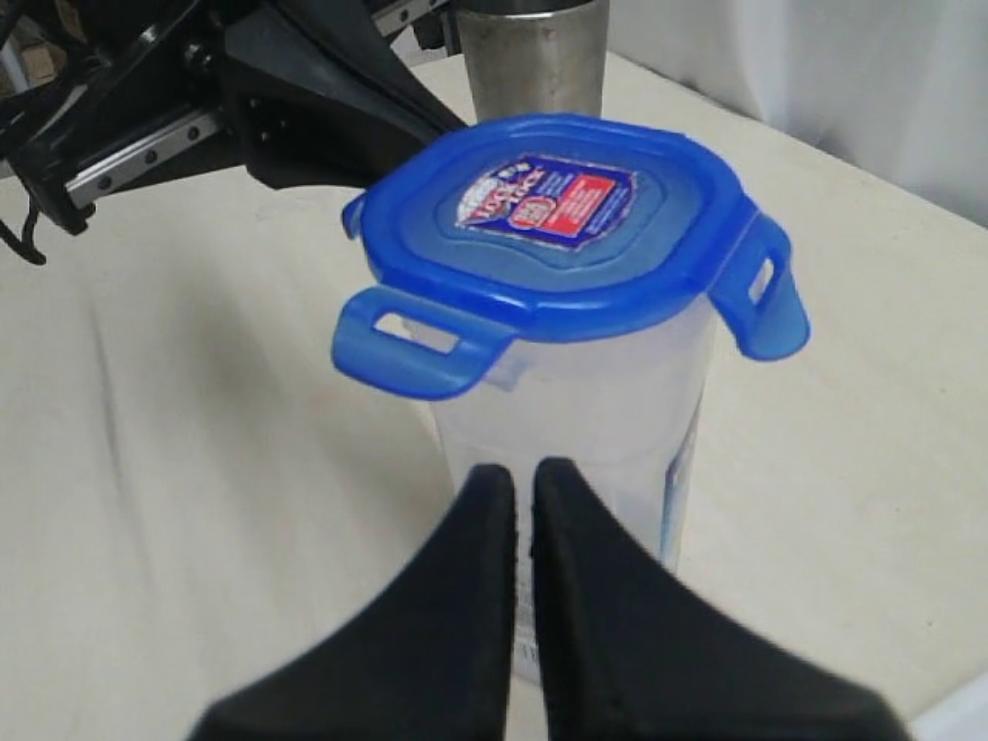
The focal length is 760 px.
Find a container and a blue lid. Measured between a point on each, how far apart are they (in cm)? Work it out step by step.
Container: at (561, 255), depth ~ 15.8 cm
Blue lid: at (547, 227), depth ~ 16.6 cm
Difference in the image plane ~ 0.7 cm
Depth difference = 16.6 - 15.8 = 0.8 cm
Straight-line distance = sqrt(difference in the image plane**2 + depth difference**2) = sqrt(0.7**2 + 0.8**2) = 1.1 cm
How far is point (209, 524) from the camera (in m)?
0.344
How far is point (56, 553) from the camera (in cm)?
33.7
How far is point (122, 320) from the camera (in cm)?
46.5
